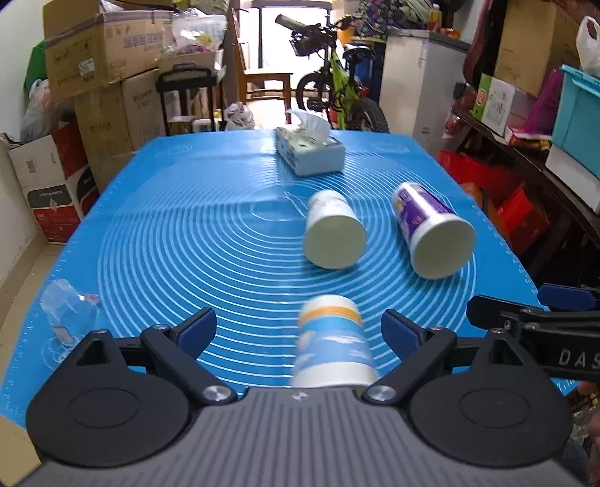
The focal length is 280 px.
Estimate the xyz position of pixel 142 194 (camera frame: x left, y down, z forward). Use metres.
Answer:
(0.263, -0.084, 0.406)

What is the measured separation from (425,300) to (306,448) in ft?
0.86

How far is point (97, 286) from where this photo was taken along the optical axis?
26.2 cm

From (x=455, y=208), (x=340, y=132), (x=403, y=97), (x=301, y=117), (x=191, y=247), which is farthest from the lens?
(x=403, y=97)

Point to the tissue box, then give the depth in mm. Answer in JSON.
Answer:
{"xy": [309, 151], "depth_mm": 426}

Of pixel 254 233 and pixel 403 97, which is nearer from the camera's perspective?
pixel 254 233

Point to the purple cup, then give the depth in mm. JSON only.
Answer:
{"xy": [431, 232], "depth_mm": 255}

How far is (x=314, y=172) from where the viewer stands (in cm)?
45.2

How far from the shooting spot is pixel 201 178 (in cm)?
44.2

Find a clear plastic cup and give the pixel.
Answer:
(67, 318)

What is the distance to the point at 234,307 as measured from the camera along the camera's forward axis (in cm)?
26.0

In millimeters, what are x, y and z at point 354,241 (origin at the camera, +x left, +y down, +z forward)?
(-54, -4, 281)

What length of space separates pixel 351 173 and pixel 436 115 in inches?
45.19

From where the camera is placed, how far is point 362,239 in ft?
0.92

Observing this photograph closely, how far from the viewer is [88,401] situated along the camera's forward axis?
1.73 inches

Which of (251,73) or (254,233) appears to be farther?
(251,73)

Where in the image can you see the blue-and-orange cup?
(332, 344)

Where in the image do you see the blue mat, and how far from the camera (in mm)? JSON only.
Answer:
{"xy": [168, 232], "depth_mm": 338}

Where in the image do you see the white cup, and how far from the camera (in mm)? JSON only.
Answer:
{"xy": [333, 236], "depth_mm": 277}

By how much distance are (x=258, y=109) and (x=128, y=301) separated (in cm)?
217.2

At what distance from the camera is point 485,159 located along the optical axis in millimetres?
1047

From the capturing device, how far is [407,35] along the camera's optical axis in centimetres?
118.9

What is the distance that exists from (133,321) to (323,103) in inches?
47.07
